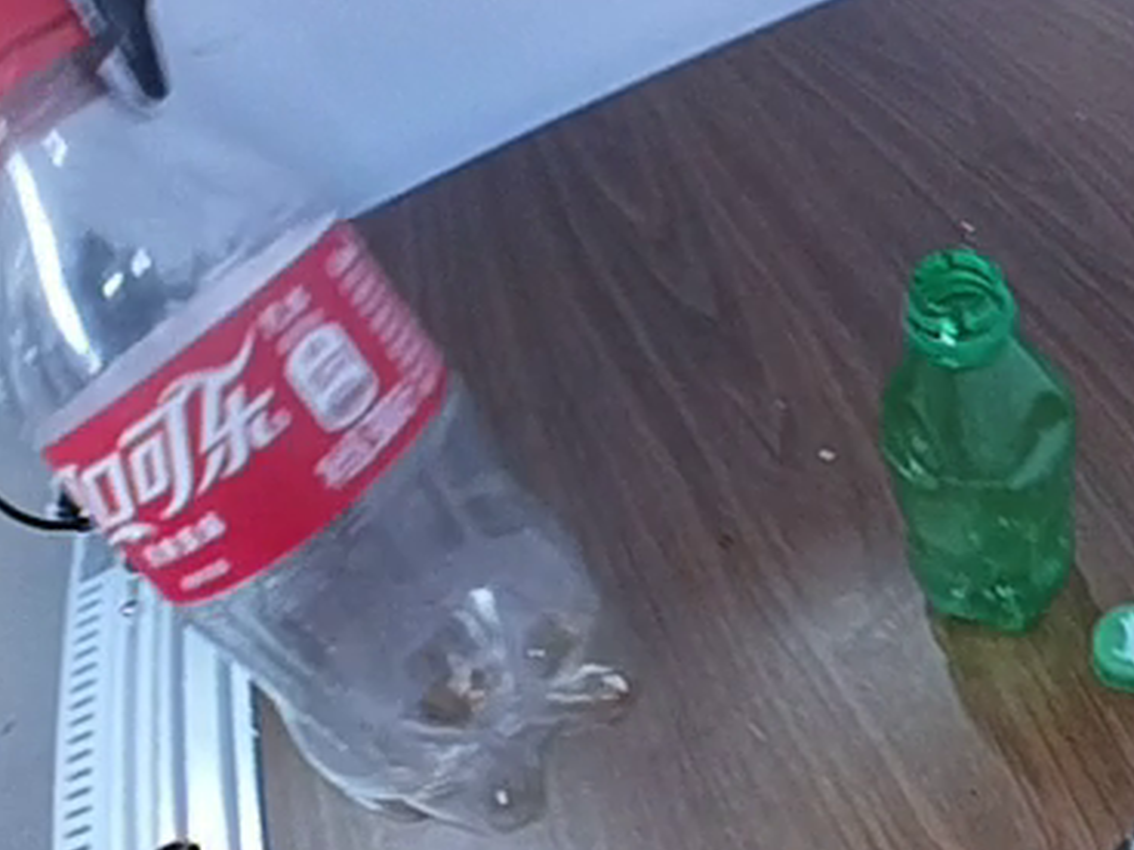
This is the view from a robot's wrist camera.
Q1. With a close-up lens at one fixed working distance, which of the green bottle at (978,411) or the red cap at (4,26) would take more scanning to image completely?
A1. the green bottle

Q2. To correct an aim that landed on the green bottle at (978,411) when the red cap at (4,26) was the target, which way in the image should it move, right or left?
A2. left

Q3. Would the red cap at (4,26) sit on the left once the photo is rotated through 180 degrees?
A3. no

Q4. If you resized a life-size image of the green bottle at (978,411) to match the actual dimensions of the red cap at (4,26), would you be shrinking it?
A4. yes

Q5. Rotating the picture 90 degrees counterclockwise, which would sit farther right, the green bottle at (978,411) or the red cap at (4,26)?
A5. the green bottle

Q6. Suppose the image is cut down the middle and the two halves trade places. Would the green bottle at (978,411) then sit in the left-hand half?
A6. yes

